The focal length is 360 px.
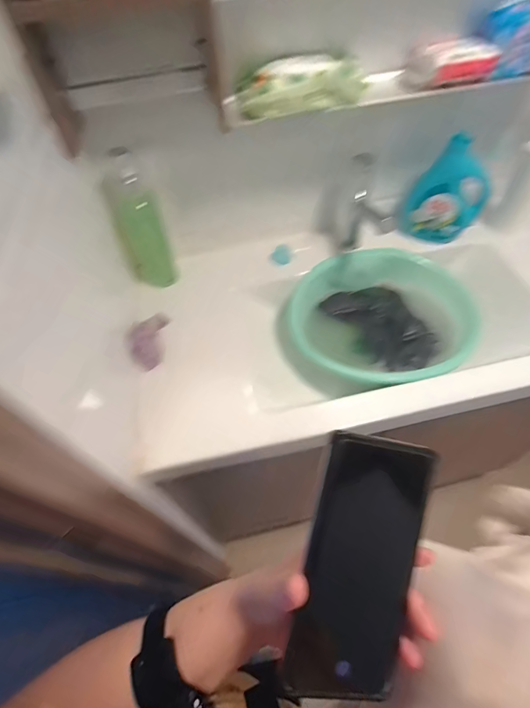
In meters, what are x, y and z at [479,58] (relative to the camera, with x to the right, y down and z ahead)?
(0.343, -0.473, 0.569)

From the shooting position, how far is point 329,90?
21.86 inches

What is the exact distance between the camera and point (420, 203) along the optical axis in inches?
30.73

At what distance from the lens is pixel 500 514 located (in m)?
0.315

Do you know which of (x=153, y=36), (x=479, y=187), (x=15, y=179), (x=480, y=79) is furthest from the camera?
(x=479, y=187)

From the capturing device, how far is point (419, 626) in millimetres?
232

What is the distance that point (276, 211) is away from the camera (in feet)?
2.690

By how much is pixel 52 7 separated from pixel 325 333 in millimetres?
710

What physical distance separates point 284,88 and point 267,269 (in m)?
0.379

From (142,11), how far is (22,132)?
24.3cm

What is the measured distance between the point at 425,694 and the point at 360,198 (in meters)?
0.741

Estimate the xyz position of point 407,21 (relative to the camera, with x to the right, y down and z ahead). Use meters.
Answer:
(0.269, -0.629, 0.669)

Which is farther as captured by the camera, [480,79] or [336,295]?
[336,295]

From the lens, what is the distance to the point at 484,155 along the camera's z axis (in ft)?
2.612

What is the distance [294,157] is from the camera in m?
0.759

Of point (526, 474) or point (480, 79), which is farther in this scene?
point (526, 474)

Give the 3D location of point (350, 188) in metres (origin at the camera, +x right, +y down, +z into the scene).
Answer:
(0.203, -0.392, 0.841)

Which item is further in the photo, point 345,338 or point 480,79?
point 345,338

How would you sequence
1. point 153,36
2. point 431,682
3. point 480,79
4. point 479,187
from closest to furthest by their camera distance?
point 431,682
point 153,36
point 480,79
point 479,187

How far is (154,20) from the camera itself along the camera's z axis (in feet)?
1.644

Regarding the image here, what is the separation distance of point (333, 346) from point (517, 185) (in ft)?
1.690

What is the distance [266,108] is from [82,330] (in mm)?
432

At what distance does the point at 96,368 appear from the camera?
1.645 ft
